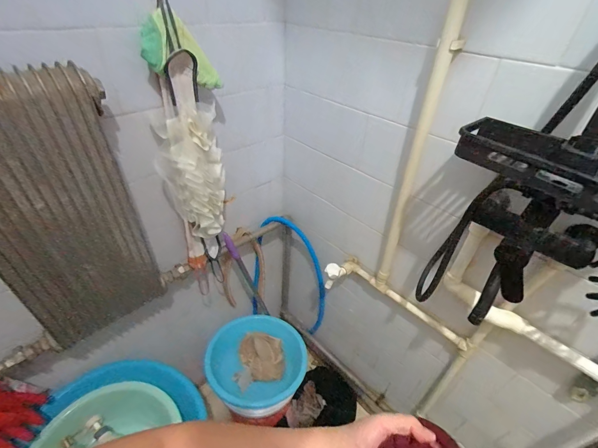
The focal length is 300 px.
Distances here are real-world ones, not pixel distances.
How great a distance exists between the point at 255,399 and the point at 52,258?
0.720m

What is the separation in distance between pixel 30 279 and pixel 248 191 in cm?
56.7

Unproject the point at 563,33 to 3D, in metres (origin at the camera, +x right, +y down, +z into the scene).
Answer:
(0.370, -0.267, 0.415)

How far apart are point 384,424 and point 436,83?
53.0 centimetres

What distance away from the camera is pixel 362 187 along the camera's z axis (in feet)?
3.689

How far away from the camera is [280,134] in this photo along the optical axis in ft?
3.025

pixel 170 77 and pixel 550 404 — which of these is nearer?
pixel 170 77

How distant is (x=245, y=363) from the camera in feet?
3.453

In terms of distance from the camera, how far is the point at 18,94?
17.41 inches

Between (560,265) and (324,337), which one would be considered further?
(324,337)

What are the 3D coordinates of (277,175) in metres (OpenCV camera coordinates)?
(-0.072, -0.163, 0.990)

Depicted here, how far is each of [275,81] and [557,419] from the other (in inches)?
41.93

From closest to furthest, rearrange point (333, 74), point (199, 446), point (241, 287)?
point (199, 446) → point (333, 74) → point (241, 287)

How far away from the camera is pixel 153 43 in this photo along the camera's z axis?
1.768ft

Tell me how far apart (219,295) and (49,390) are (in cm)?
48.7

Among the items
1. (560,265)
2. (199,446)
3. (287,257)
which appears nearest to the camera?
(199,446)

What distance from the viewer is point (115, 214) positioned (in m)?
0.633

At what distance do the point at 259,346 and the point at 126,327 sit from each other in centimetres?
45.1

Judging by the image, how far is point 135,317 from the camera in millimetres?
857

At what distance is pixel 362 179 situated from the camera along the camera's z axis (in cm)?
110.9

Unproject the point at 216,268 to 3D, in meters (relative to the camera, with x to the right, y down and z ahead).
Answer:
(-0.257, 0.137, 0.921)

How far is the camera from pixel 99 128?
1.758 feet

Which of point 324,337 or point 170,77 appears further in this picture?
point 324,337
